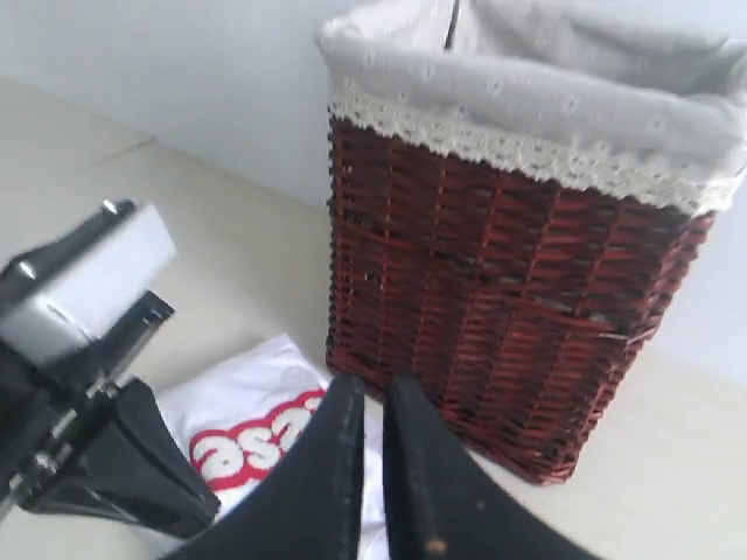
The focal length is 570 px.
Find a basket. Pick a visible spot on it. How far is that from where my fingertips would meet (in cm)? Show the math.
Where the fingertips would meet: at (379, 418), depth ≈ 12.0 cm
Basket: at (504, 279), depth ≈ 44.3 cm
Forward = object depth - fingertip depth = 44.3 - 12.0 = 32.3 cm
Right of the fingertips ≈ 10.1 cm
Down from the fingertips ≈ -1.6 cm
Distance = sqrt(forward^2 + right^2 + down^2) = sqrt(32.3^2 + 10.1^2 + (-1.6)^2) = 33.9 cm
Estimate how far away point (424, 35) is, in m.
0.539
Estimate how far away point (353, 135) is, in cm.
45.5
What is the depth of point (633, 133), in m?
0.334
